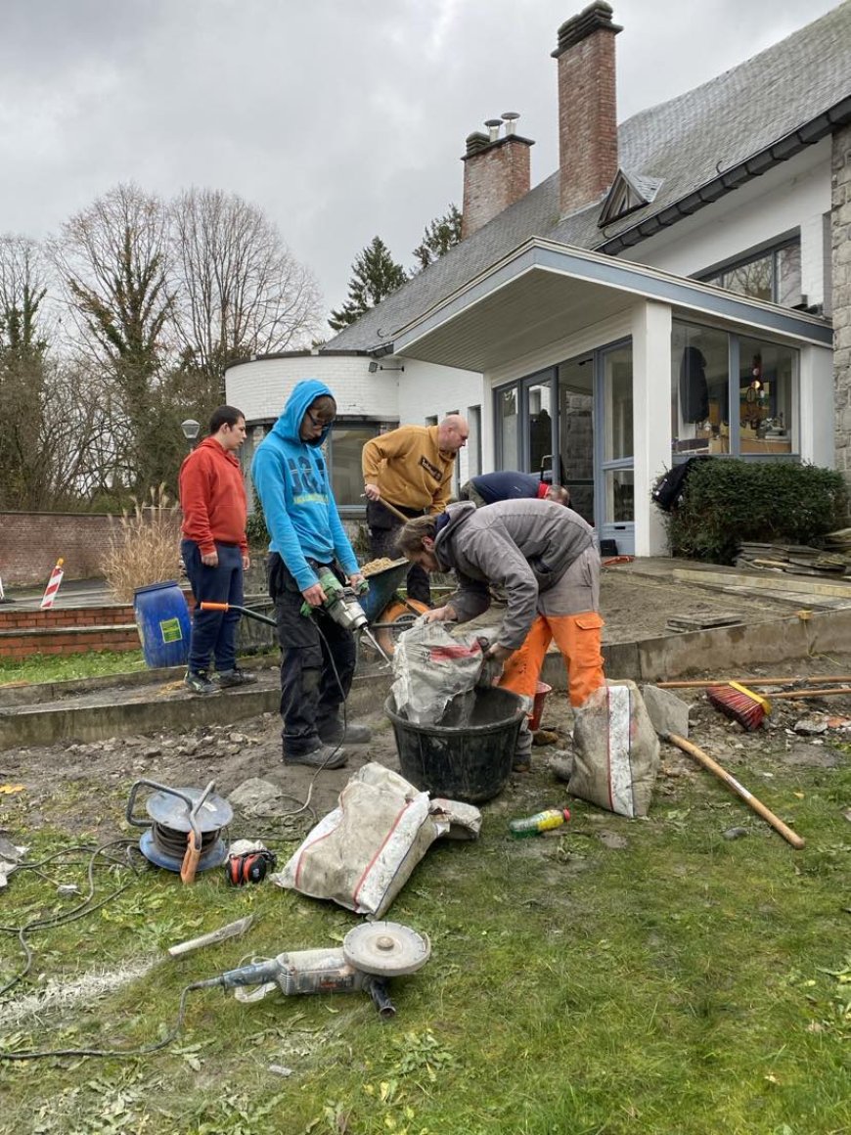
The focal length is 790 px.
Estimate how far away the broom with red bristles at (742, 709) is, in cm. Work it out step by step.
Opposite edges: (709, 687), (763, 726)
Real span ≈ 36.7 cm
Apparent span = √((763 - 709)² + (726 - 687)²) = 67 px
Distance = focal length · real span / apparent span = 790 · 36.7 / 67 = 432.7 cm
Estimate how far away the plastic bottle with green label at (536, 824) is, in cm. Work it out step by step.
Opposite edges: (510, 833), (570, 813)
Real span ≈ 24.6 cm
Apparent span = √((570 - 510)² + (833 - 813)²) = 63 px
Distance = focal length · real span / apparent span = 790 · 24.6 / 63 = 308.5 cm
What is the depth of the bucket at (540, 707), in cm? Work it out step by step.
Opposite edges: (545, 683), (533, 733)
Real span ≈ 27.1 cm
Apparent span = √((545 - 533)² + (733 - 683)²) = 51 px
Distance = focal length · real span / apparent span = 790 · 27.1 / 51 = 419.8 cm
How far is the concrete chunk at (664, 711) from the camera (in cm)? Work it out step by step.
Opposite edges: (665, 689), (665, 738)
Real span ≈ 25.3 cm
Apparent span = 738 - 689 = 49 px
Distance = focal length · real span / apparent span = 790 · 25.3 / 49 = 407.9 cm
